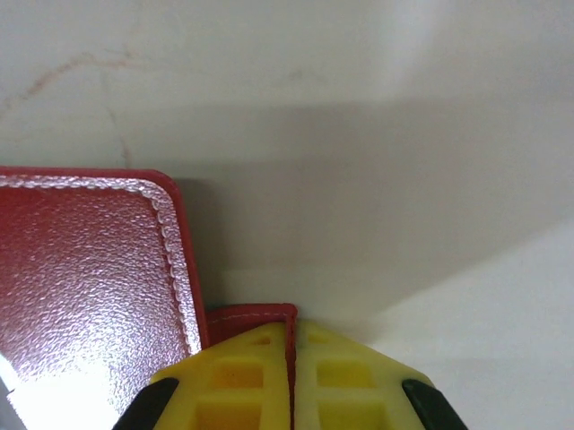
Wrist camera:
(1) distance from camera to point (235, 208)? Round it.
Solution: ~7 cm
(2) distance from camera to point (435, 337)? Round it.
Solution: ~9 cm
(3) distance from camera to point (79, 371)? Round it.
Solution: ~10 cm
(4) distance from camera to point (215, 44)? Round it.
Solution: ~6 cm
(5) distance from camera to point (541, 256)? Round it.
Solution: ~8 cm
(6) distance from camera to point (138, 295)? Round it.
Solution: ~8 cm
